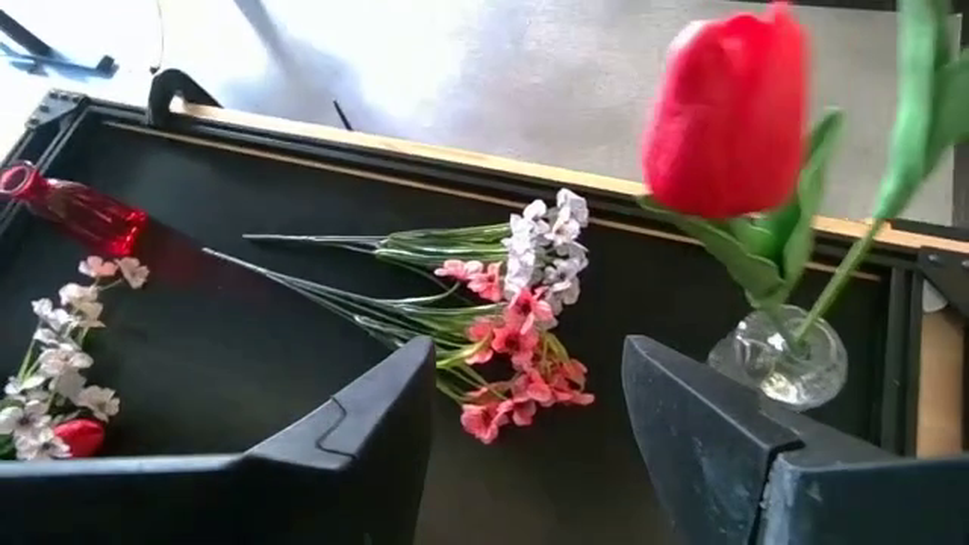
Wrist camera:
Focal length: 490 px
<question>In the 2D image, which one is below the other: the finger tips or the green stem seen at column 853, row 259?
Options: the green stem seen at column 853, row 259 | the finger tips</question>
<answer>the finger tips</answer>
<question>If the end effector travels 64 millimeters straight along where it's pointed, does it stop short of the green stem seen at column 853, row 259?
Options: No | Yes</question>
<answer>Yes</answer>
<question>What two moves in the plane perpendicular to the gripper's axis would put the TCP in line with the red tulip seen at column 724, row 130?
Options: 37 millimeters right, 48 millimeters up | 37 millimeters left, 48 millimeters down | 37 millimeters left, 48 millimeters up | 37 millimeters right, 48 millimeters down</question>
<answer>37 millimeters right, 48 millimeters up</answer>
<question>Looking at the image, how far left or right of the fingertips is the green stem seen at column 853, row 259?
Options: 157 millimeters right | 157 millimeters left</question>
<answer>157 millimeters right</answer>
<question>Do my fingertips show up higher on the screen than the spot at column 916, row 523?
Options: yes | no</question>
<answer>yes</answer>
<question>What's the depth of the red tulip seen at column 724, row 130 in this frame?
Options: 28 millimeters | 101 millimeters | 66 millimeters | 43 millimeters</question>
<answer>101 millimeters</answer>
